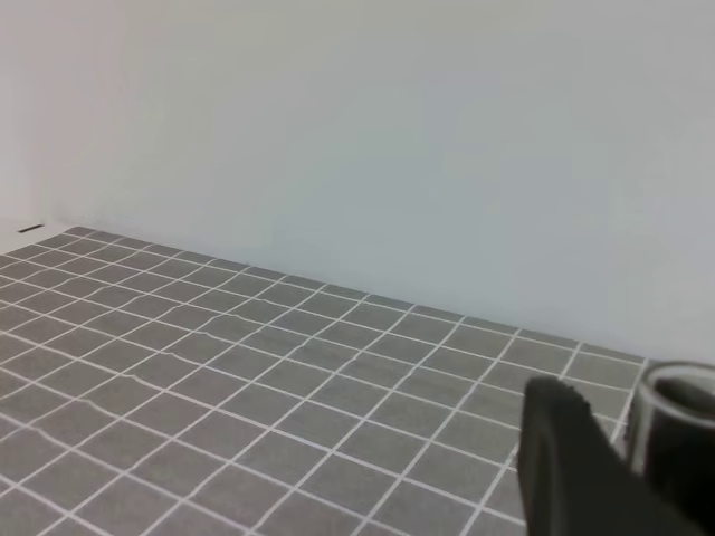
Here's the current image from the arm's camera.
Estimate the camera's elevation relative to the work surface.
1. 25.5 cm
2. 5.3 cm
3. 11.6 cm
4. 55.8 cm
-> 1.
